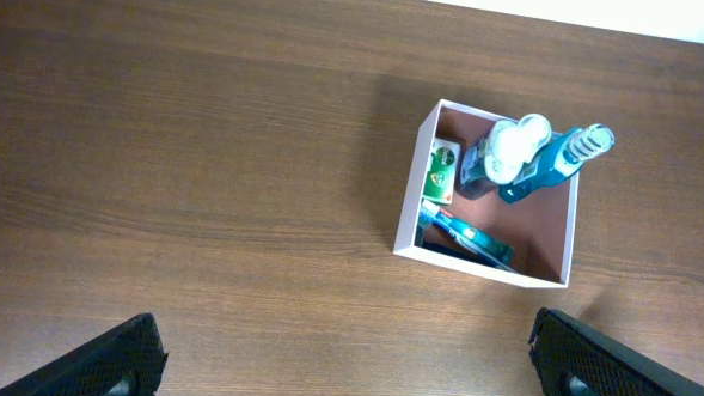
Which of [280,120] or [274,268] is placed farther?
[280,120]

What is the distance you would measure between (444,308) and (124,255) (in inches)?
16.38

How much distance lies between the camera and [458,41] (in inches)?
24.26

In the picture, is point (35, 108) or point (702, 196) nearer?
point (35, 108)

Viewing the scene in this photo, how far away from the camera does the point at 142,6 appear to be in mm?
568

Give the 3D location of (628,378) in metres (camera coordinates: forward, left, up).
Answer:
(0.064, -0.046, -0.030)

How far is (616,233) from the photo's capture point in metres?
0.571

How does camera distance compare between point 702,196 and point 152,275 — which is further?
point 702,196

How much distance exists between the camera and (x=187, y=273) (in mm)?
490

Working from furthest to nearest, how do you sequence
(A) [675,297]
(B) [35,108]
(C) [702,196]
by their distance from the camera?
(C) [702,196]
(A) [675,297]
(B) [35,108]

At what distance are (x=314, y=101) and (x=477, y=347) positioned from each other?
0.407 m

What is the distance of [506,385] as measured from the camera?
0.503 metres

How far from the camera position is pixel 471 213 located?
0.552 metres

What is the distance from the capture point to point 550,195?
0.523 meters

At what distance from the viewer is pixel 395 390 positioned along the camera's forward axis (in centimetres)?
48.6

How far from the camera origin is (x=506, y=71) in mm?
614

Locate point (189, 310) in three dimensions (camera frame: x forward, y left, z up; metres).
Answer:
(0.480, 0.201, -0.139)

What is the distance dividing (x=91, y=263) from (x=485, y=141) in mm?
512

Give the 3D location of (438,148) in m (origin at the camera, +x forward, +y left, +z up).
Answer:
(0.536, -0.119, 0.068)

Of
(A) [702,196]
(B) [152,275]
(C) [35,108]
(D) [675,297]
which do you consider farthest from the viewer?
(A) [702,196]

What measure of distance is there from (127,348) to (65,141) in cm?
55.4

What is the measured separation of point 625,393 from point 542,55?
0.677 m

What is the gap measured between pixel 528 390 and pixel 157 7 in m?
0.749
